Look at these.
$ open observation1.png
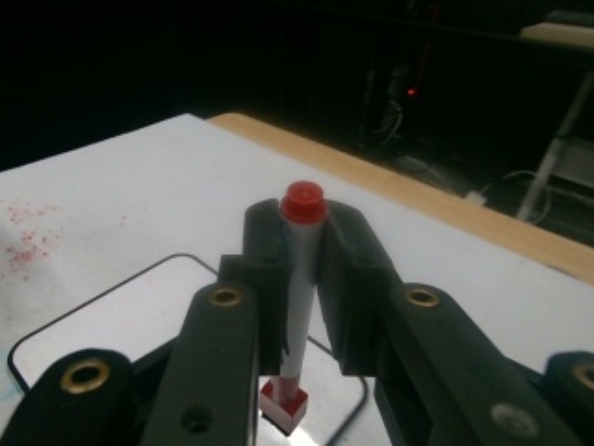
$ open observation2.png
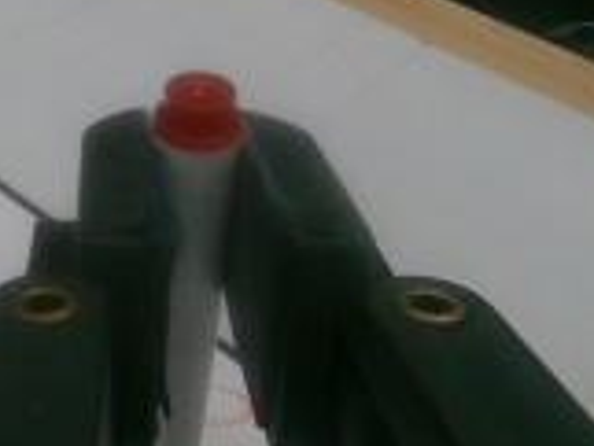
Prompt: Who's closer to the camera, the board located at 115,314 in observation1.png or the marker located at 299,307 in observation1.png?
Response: marker

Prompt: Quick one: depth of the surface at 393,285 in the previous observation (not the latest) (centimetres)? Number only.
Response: 7.6

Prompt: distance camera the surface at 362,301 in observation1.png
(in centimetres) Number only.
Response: 7.8

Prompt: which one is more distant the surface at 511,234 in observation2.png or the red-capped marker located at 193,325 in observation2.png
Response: surface at 511,234 in observation2.png

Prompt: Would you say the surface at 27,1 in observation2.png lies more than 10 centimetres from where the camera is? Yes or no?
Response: Yes.

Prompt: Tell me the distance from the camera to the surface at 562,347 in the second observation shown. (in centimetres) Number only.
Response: 26.2

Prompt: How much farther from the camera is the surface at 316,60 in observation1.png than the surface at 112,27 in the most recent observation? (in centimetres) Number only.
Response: 121.4

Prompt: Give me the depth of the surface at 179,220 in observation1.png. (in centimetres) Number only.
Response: 41.0

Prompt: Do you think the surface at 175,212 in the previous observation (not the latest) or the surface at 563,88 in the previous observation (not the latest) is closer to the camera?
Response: surface at 175,212 in the previous observation (not the latest)

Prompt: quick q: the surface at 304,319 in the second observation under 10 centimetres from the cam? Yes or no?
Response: Yes.

